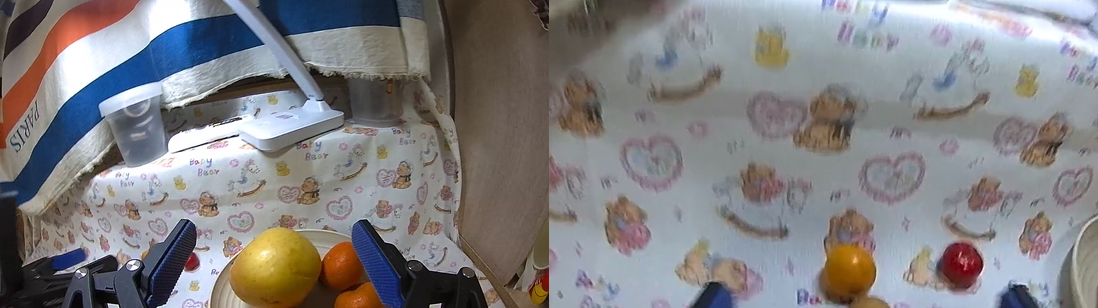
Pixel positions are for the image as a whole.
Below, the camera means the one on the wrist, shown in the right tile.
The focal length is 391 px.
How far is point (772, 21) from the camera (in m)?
0.157
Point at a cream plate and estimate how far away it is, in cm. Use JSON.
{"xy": [1088, 261], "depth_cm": 24.6}
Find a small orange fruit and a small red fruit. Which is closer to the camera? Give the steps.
Small orange fruit: at (849, 271), depth ~ 19.9 cm
Small red fruit: at (962, 263), depth ~ 22.0 cm
Comparison: 19.9 < 22.0
Closer: small orange fruit
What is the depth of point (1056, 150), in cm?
22.5
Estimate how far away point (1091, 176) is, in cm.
24.5
